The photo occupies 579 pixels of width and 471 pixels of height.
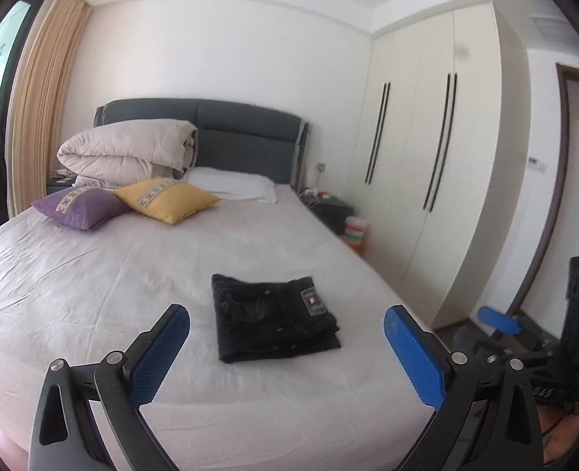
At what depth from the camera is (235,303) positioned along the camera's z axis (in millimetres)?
464

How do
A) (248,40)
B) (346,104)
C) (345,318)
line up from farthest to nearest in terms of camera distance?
(346,104) → (248,40) → (345,318)

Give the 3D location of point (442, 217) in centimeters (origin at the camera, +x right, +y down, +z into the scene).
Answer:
(110.9, -13.6, 146.6)

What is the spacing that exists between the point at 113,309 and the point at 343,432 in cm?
50.9

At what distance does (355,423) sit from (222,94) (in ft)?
8.91

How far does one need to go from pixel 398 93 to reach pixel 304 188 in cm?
148.2

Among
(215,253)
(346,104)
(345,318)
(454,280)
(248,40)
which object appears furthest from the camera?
(346,104)

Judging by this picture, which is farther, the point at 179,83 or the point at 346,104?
the point at 346,104

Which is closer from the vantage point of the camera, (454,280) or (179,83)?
(454,280)

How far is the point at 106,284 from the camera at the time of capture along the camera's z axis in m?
0.47

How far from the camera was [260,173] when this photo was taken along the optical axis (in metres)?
2.30

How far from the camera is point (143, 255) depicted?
0.67 metres

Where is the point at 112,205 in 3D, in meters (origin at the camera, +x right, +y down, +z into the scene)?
(-0.922, -0.164, 0.980)

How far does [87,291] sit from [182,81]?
8.024 feet

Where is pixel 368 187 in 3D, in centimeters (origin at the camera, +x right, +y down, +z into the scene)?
(83.8, -51.4, 240.3)

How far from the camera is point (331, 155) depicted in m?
2.70

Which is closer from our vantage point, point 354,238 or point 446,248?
point 446,248

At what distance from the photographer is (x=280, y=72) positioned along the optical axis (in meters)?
2.20

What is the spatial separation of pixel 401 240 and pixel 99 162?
255.1cm

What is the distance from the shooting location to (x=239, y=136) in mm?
2186

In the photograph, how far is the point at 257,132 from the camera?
2.25 metres

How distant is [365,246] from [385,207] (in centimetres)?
46.0

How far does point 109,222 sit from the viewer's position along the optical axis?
34.63 inches
